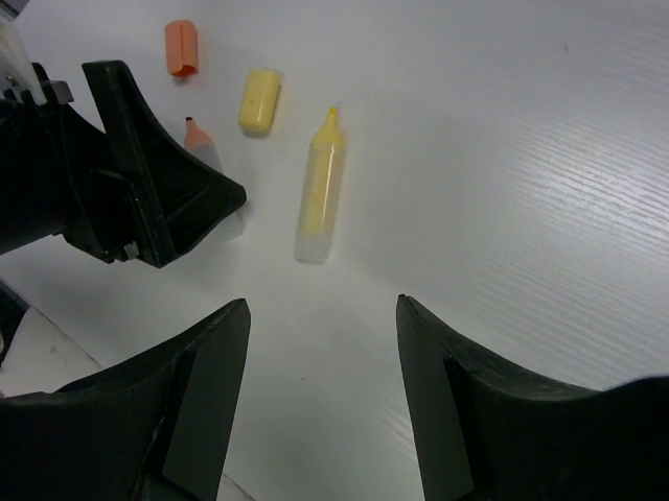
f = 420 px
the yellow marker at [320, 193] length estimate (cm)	10.5
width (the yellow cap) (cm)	2.4
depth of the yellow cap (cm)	28.3
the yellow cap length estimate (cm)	4.7
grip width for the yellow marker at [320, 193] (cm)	2.3
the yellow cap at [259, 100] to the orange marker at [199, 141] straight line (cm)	5.8
